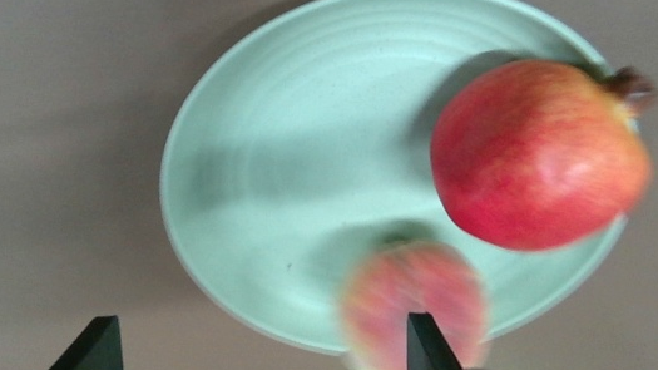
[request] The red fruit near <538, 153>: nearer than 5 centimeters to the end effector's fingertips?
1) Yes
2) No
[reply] 2
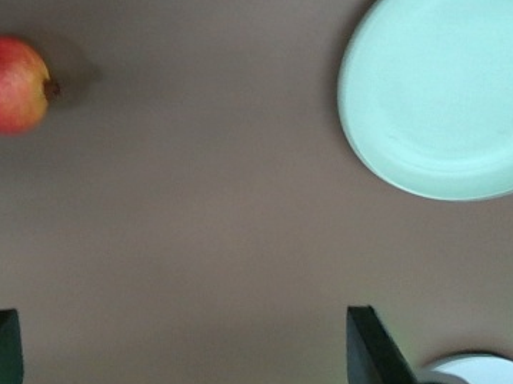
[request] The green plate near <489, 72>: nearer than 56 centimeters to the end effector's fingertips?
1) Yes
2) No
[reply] 1
